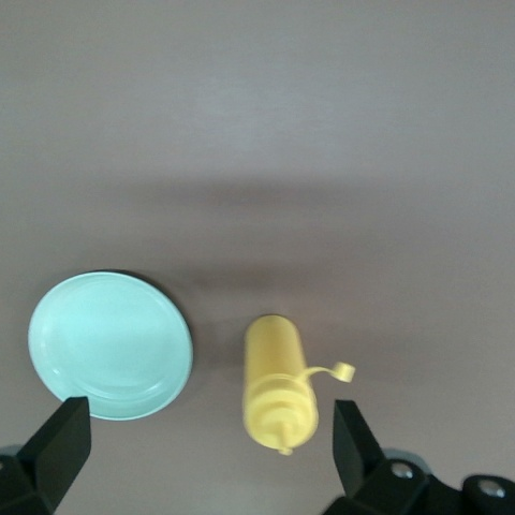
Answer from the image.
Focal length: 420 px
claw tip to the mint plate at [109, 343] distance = 15.4 inches
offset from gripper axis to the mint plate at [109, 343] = 6.0 inches left; 3.4 inches down
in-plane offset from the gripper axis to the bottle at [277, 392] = 1.6 inches right; 3.0 inches down
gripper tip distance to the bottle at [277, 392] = 7.9 inches
